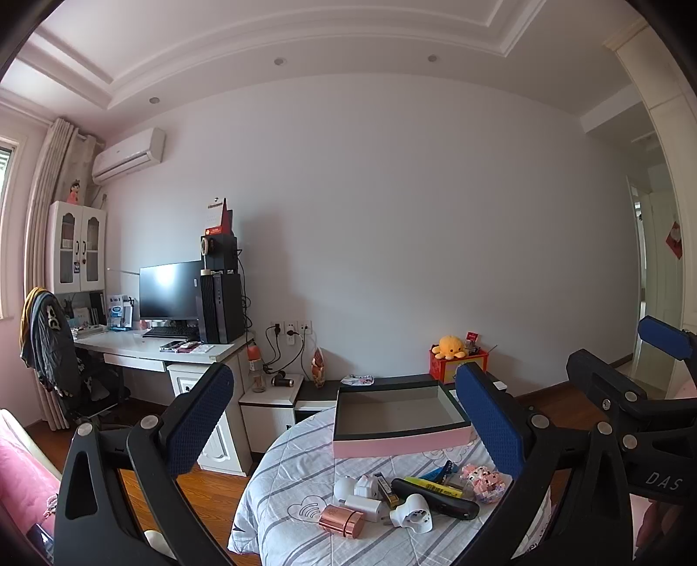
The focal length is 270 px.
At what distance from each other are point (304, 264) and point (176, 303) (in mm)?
875

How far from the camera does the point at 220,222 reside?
4.452 ft

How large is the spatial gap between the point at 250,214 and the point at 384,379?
134.9 cm

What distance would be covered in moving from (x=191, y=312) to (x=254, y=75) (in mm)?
1780

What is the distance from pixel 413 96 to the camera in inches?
62.34

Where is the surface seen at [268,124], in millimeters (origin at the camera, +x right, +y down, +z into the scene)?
(-523, -1154, 1612)

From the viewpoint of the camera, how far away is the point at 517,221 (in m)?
1.594

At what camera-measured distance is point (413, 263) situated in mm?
1614

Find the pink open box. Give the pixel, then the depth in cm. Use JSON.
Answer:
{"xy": [399, 420], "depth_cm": 58.1}

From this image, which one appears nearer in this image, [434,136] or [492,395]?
[492,395]

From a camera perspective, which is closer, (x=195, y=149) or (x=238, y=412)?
(x=238, y=412)

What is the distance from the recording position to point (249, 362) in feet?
4.677

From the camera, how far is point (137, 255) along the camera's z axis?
1.651 meters

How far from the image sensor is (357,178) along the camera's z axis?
5.279 feet

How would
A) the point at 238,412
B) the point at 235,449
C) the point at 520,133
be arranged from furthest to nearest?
the point at 520,133 → the point at 238,412 → the point at 235,449

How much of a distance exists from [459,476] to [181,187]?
2181 millimetres

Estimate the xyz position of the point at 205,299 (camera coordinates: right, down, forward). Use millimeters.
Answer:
(-714, 67, 1274)

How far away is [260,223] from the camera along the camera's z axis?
162.3cm
